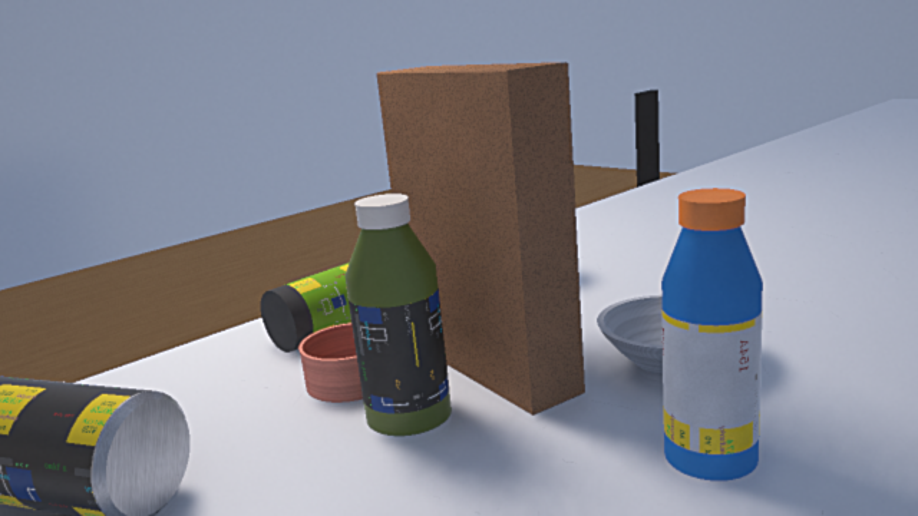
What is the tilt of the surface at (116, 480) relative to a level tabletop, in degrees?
90°.
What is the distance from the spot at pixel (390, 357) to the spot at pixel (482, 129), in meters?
0.139 m.
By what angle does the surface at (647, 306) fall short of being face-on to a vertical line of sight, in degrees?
56°.
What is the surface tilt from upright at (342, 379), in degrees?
0°.
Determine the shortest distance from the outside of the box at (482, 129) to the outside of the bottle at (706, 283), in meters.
0.071 m.
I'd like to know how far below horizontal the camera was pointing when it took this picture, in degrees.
17°.
